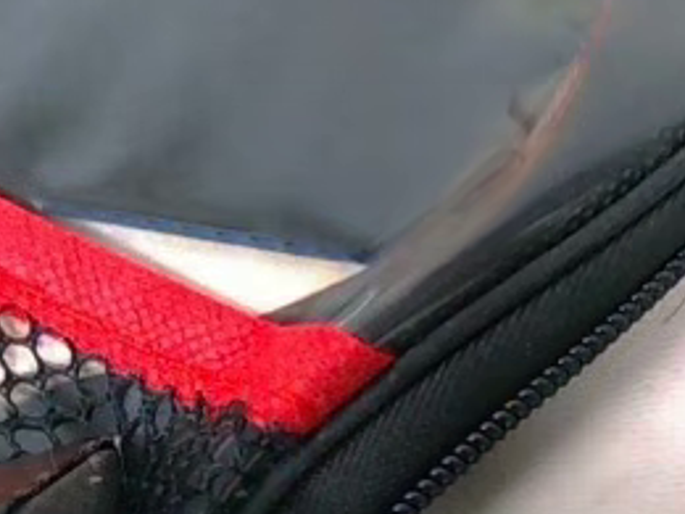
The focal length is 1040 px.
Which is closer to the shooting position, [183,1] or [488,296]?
[488,296]

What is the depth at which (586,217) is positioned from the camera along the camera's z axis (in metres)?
0.101

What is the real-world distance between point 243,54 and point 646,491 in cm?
7.2

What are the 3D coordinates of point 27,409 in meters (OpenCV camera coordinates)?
(-0.032, 0.016, 0.106)

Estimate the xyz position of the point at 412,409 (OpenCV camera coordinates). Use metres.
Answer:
(0.006, 0.014, 0.095)

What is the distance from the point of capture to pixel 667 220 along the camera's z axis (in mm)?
104

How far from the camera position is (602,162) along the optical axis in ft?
0.345

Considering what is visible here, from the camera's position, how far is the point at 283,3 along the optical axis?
13.6 centimetres

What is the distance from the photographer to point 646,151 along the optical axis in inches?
4.11

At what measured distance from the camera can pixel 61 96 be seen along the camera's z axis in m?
0.136

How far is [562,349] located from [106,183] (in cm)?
6.0

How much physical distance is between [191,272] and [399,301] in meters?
0.032

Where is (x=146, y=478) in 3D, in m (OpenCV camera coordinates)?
(-0.018, 0.020, 0.093)

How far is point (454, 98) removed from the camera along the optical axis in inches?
4.88

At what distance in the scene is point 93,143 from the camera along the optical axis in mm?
132

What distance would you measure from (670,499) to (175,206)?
65mm

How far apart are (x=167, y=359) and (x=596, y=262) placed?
4.2 centimetres

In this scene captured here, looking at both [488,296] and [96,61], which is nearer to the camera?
[488,296]

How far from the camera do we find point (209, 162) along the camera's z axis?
127 millimetres

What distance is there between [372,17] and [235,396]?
0.058 meters
